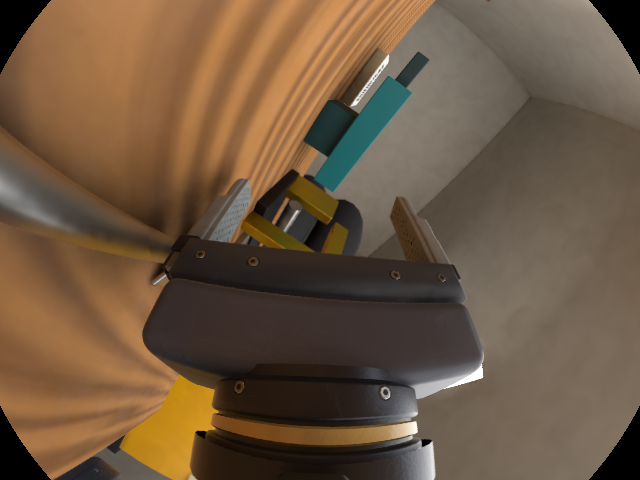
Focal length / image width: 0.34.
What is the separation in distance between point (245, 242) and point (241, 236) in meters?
0.012

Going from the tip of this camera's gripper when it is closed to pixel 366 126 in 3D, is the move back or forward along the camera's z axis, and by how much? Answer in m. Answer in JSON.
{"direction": "forward", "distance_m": 0.109}

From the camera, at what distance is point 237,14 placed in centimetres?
4.4

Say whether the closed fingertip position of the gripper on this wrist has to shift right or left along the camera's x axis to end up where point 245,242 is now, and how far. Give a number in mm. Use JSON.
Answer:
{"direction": "left", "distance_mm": 125}

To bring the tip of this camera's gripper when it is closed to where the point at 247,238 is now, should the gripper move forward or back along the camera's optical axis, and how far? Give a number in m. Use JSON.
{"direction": "forward", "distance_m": 0.186}

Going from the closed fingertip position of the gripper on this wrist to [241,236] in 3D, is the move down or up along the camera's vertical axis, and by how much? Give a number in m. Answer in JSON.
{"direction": "down", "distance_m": 0.026}

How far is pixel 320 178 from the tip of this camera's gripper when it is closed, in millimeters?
191

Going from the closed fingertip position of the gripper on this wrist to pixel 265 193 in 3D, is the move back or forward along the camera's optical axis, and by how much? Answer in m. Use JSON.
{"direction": "forward", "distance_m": 0.166}

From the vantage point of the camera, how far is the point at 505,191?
254.7 cm

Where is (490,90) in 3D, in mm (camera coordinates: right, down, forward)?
(3557, -3119, 2753)

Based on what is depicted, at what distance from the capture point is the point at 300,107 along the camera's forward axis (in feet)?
0.638

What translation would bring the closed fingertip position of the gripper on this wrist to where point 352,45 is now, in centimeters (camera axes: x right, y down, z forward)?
(3.3, -18.0, 0.7)

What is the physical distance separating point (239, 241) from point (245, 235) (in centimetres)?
1.7

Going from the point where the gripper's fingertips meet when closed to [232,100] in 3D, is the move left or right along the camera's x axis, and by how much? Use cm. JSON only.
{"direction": "left", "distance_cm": 4.7}

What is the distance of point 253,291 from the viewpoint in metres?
0.064

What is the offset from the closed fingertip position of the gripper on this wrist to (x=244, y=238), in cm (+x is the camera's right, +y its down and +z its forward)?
(-12.6, 3.0, 18.1)

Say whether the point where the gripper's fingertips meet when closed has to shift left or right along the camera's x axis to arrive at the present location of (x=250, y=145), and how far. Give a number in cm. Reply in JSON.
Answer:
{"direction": "left", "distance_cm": 5.6}

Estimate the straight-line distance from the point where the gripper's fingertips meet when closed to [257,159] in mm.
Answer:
82

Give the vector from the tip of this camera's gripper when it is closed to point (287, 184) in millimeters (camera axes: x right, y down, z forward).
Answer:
(-59, -65, 209)
